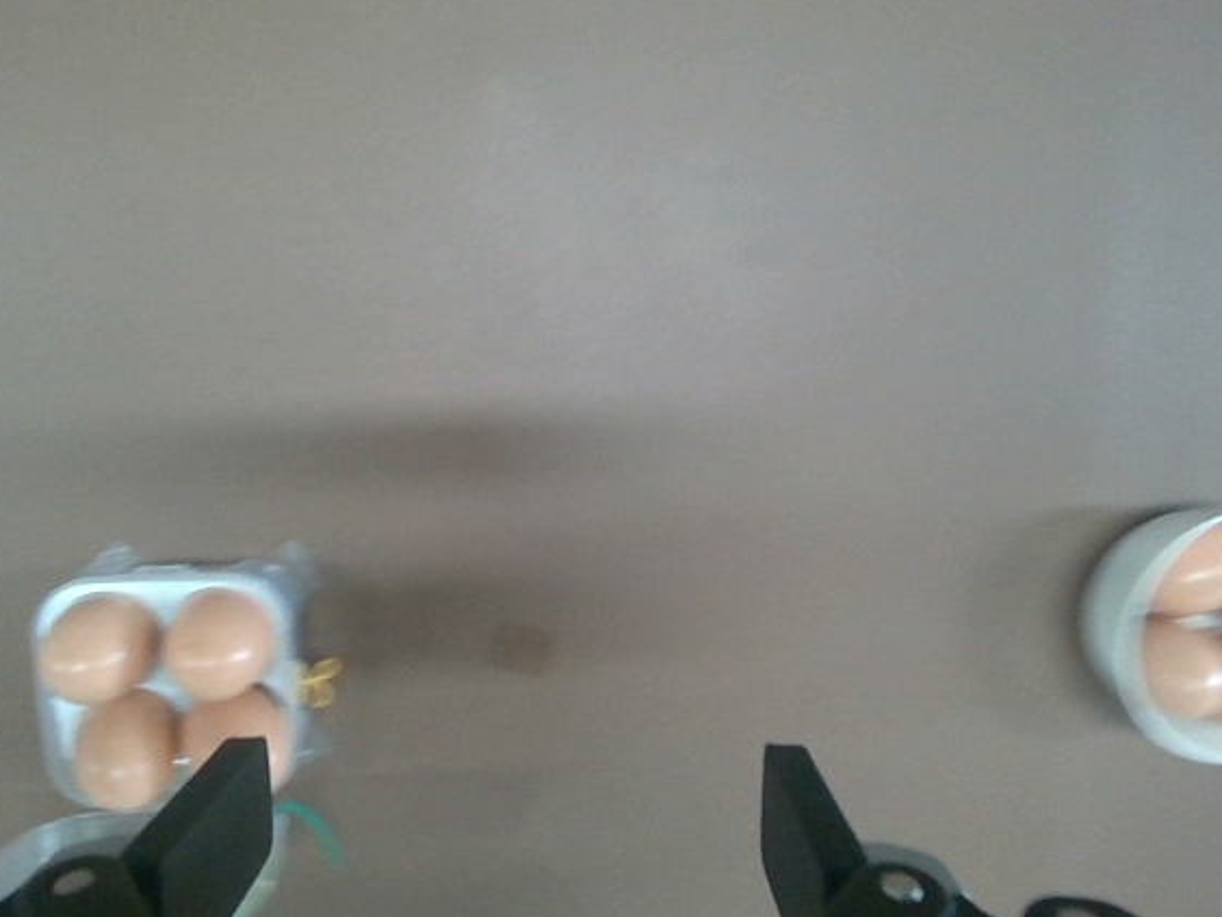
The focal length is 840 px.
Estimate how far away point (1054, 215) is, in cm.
37.9
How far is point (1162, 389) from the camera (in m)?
0.393
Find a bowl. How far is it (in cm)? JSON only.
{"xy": [1116, 605], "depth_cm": 37.8}
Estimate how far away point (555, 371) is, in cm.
37.7
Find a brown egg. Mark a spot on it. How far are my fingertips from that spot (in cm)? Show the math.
Where the fingertips would meet: at (524, 761), depth ≈ 16.4 cm
Brown egg: at (100, 647), depth ≈ 32.0 cm
Ahead = object depth - fingertip depth = 32.0 - 16.4 = 15.6 cm
Right of the fingertips ≈ -17.3 cm
Down from the fingertips ≈ 1.4 cm
Distance = sqrt(ahead^2 + right^2 + down^2) = sqrt(15.6^2 + (-17.3)^2 + 1.4^2) = 23.3 cm
